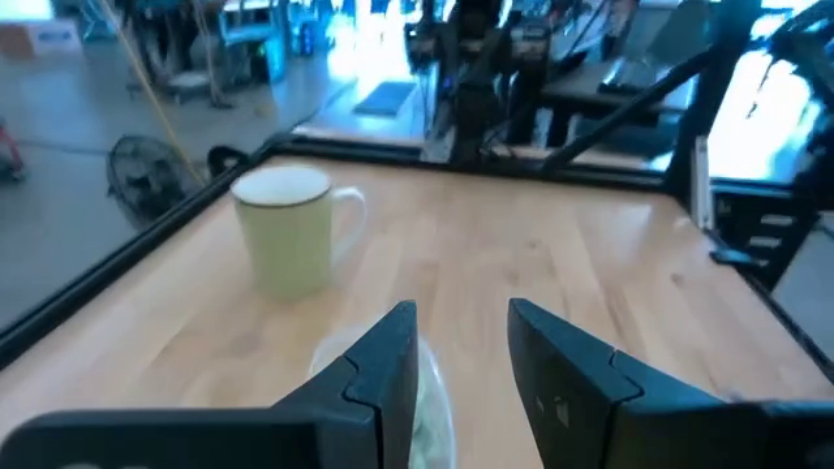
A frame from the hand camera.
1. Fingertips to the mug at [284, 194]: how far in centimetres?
Around 32.7 cm, I'd say.
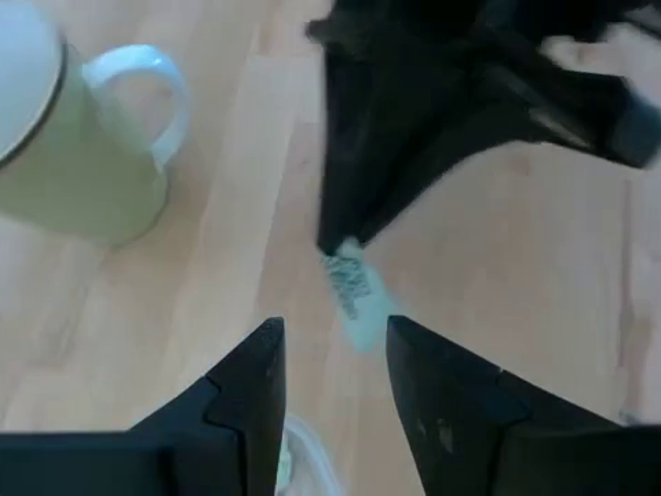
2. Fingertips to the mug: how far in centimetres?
Around 16.0 cm, I'd say.
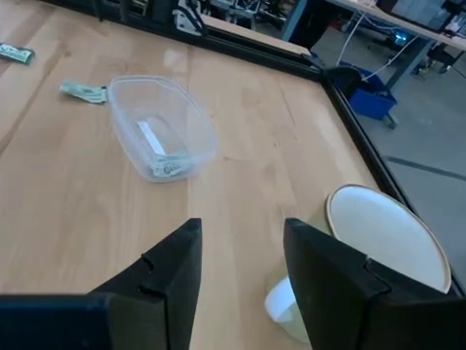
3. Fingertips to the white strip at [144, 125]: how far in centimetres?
Around 31.3 cm, I'd say.
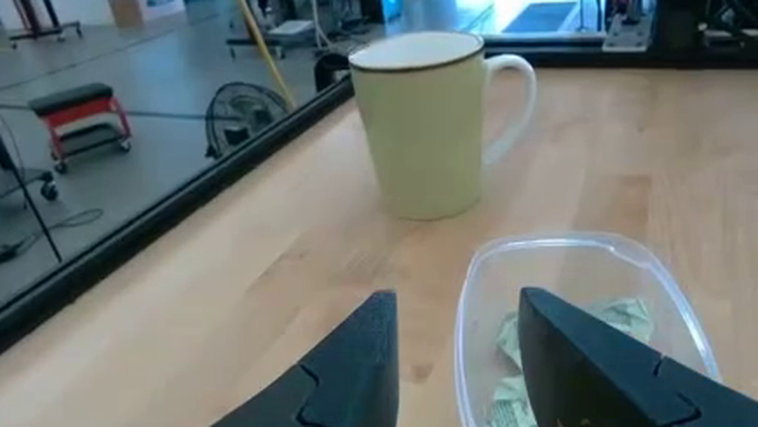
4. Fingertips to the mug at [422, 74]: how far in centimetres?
Around 26.6 cm, I'd say.
